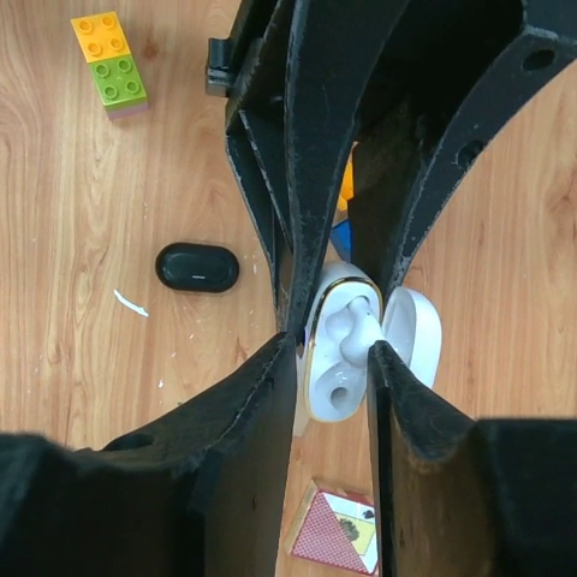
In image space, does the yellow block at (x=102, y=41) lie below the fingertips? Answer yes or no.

No.

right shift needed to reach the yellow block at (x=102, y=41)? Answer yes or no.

No

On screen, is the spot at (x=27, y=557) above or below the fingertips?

The spot at (x=27, y=557) appears below the fingertips in the camera image.

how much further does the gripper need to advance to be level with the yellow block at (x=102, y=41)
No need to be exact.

0.30 metres along the approach axis.

